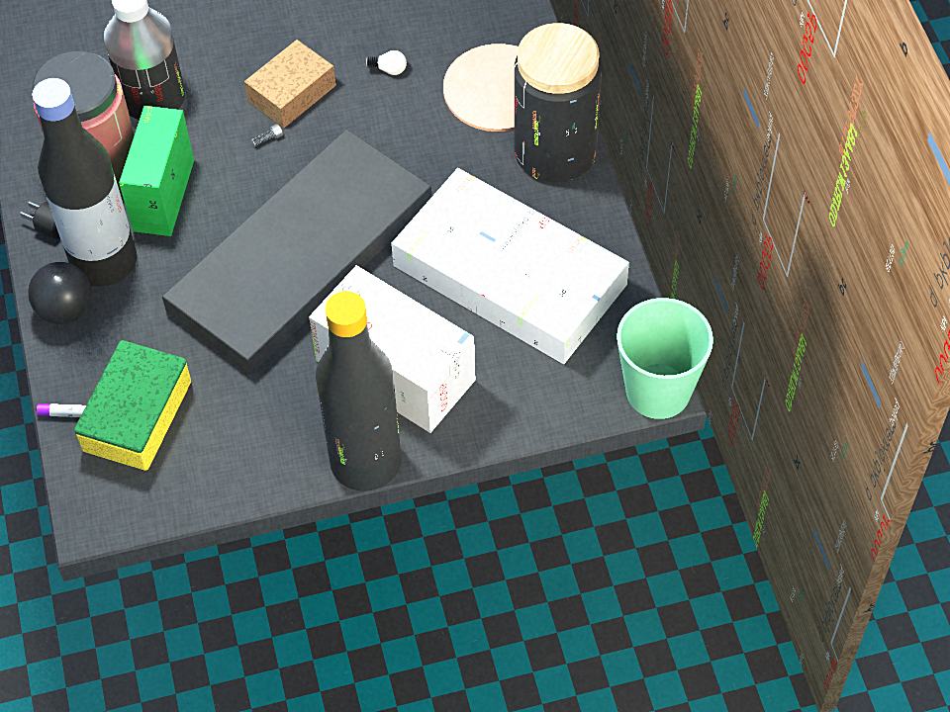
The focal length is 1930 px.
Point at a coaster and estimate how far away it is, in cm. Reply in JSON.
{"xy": [483, 87], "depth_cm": 182.5}
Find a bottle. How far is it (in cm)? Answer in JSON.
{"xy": [143, 58], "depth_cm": 172.4}
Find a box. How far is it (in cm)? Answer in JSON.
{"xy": [411, 347], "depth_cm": 159.4}
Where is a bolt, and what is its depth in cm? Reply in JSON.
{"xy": [268, 134], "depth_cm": 179.4}
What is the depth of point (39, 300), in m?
1.658
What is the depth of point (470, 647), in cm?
239.3
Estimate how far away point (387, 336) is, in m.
1.600
